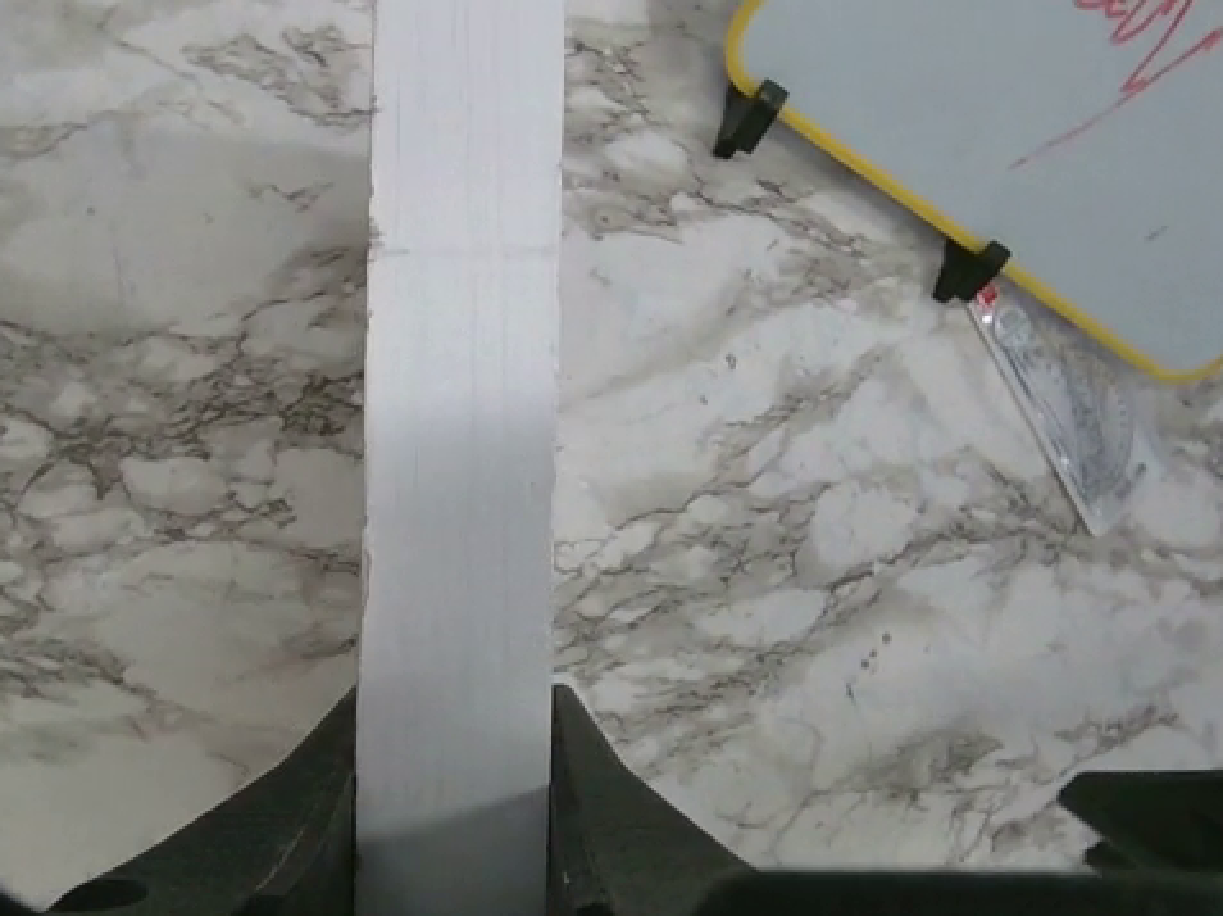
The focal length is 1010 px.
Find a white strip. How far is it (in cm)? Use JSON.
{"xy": [470, 19], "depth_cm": 10.7}
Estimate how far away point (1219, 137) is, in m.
0.467
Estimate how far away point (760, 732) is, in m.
0.496
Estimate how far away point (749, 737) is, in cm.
49.3
